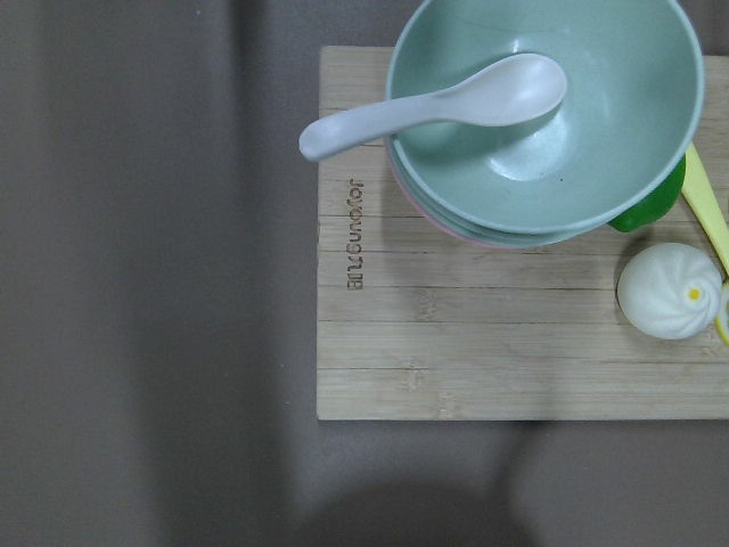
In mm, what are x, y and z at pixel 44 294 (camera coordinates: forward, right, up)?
(343, -209, -15)

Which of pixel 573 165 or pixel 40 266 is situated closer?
pixel 573 165

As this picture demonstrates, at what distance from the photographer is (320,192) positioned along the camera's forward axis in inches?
13.32

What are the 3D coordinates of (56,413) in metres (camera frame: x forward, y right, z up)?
(0.343, -0.202, -0.092)

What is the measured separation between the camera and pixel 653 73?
0.824 ft

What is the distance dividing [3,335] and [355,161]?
0.256 m

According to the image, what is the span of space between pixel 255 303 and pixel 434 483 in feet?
0.551

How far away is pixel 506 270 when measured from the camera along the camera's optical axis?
0.344m

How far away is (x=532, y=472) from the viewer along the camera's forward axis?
351 millimetres

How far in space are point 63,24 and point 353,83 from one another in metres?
0.195

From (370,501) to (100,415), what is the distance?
0.610ft

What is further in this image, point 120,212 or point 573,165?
point 120,212

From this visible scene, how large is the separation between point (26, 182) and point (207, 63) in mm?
141

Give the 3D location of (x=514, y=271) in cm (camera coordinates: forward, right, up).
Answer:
(34.4, 9.7, 0.0)

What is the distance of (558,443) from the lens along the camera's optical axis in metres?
0.351

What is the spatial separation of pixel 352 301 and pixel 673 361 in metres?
0.217

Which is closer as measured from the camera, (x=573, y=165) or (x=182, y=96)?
(x=573, y=165)

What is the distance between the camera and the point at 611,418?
0.349 meters

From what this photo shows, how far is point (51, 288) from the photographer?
1.124 ft

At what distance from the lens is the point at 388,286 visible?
0.341 meters

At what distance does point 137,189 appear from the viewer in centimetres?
34.4
